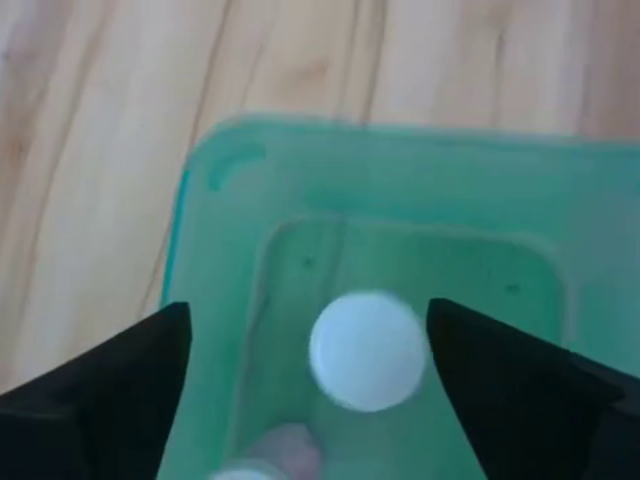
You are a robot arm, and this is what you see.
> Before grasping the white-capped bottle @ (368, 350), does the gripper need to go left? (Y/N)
N
